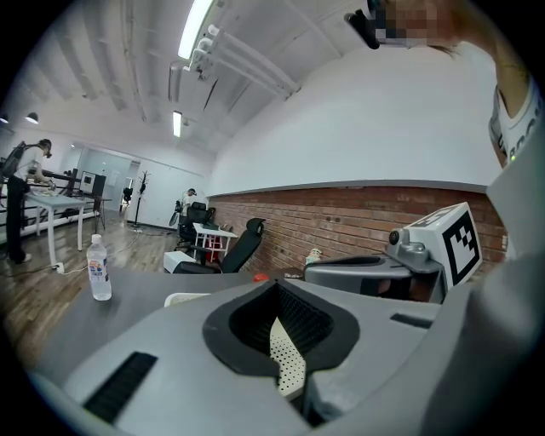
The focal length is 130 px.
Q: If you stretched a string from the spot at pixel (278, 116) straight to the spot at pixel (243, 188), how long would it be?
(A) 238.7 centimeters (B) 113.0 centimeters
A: (B) 113.0 centimeters
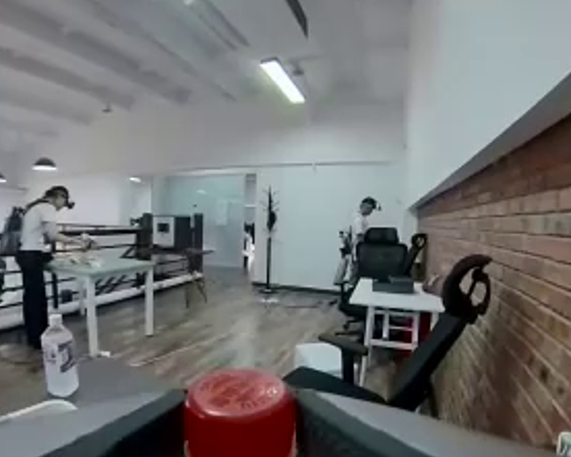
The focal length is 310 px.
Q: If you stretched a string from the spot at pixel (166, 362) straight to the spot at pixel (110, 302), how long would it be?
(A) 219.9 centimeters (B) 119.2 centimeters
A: (A) 219.9 centimeters
